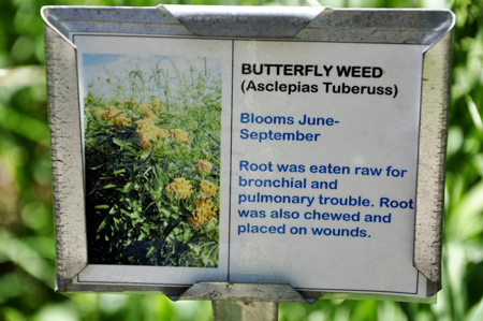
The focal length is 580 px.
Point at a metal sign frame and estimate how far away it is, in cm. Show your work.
Location: (245, 28)
Endpoints: (52, 125), (448, 105)
Size in the image = sqrt((448 - 52)^2 + (125 - 105)^2) = 397 px
Real size ≈ 14.9 cm
Distance from the camera = focal length * real size / size in the image = 580 * 14.9 / 397 = 21.8 cm
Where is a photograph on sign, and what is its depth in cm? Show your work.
Location: (151, 154)
Endpoints: (141, 42), (162, 265)
Size in the image = sqrt((162 - 141)^2 + (265 - 42)^2) = 224 px
Real size ≈ 8.6 cm
Distance from the camera = focal length * real size / size in the image = 580 * 8.6 / 224 = 22.3 cm
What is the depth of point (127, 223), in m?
0.227
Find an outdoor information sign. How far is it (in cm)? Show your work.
Location: (248, 147)
Endpoints: (52, 141), (441, 154)
Size in the image = sqrt((441 - 52)^2 + (154 - 141)^2) = 389 px
Real size ≈ 14.9 cm
Distance from the camera = focal length * real size / size in the image = 580 * 14.9 / 389 = 22.2 cm
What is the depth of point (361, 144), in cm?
22.1
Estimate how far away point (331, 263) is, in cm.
22.7
